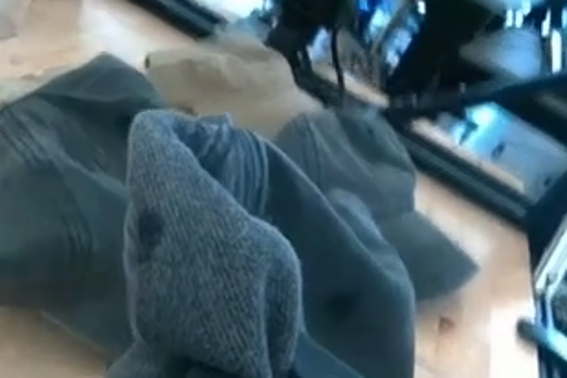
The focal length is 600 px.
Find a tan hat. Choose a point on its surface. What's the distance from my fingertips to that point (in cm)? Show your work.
Where the fingertips would meet: at (254, 347), depth ≈ 11.0 cm
Tan hat: at (217, 77), depth ≈ 56.5 cm
Ahead = object depth - fingertip depth = 56.5 - 11.0 = 45.5 cm
Right of the fingertips ≈ 0.7 cm
Down from the fingertips ≈ -17.6 cm
Total distance = √(ahead² + right² + down²) = √(45.5² + 0.7² + (-17.6)²) = 48.8 cm
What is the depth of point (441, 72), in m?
1.082
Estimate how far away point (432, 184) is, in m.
0.686
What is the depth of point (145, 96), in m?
0.354
